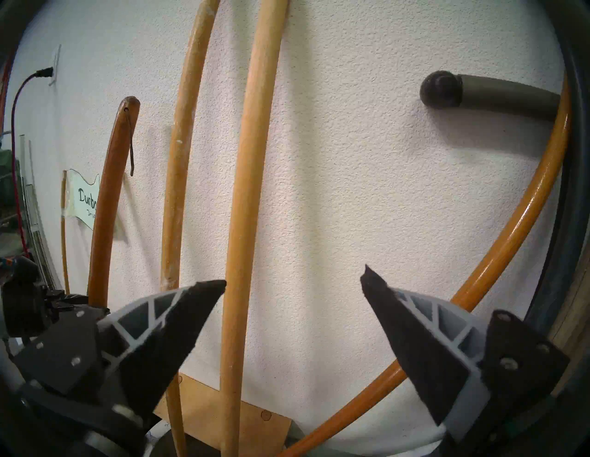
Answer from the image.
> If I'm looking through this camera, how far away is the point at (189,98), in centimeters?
24.4 cm
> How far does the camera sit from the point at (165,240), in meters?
0.272 m
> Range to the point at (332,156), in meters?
0.281 m
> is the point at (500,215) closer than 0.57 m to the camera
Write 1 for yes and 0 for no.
1
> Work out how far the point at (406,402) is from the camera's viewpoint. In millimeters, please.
369 mm
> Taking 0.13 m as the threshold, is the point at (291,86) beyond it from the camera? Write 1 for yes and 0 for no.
1
